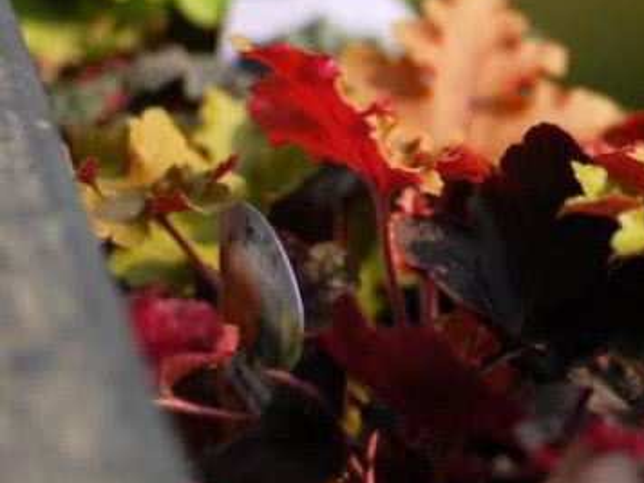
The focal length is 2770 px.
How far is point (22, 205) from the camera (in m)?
0.521
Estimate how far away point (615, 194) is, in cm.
57.1
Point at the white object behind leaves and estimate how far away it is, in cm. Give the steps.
Position in the image: (310, 6)
Edge pixels: (225, 15), (406, 0)
Span in pixels = sqrt((406 - 225)^2 + (15 - 0)^2) = 182 px
True span ≈ 5.9 cm
Distance = focal length * true span / span in pixels = 2770 * 5.9 / 182 = 89.8 cm
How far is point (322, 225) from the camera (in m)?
0.750
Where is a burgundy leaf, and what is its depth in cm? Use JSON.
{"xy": [543, 259], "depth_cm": 57.8}
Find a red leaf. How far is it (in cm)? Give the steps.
Position in the image: (420, 377)
Edge pixels: (331, 324), (511, 433)
Span in pixels = sqrt((511 - 331)^2 + (433 - 324)^2) = 210 px
True span ≈ 4.0 cm
Distance = focal length * true span / span in pixels = 2770 * 4.0 / 210 = 52.8 cm
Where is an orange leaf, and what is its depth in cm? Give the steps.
Position in the image: (474, 75)
Edge pixels: (348, 49), (619, 111)
Span in pixels = sqrt((619 - 348)^2 + (111 - 49)^2) = 278 px
True span ≈ 7.5 cm
Distance = focal length * true span / span in pixels = 2770 * 7.5 / 278 = 74.7 cm
